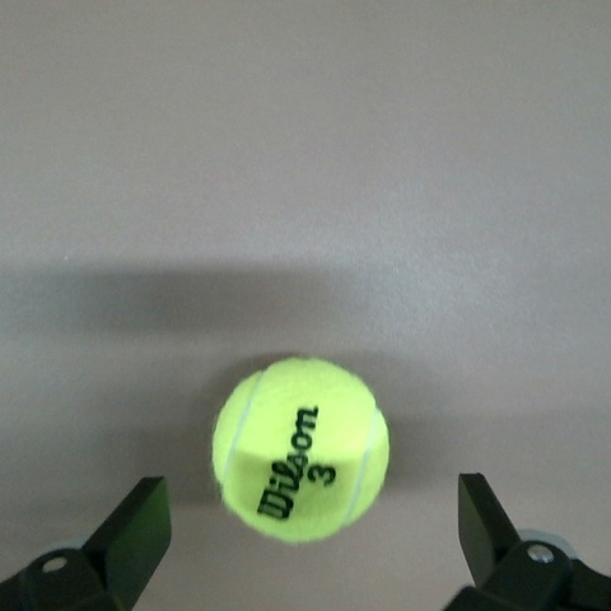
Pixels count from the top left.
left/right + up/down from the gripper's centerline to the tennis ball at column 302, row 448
Just 0.004 m left and 0.013 m up.
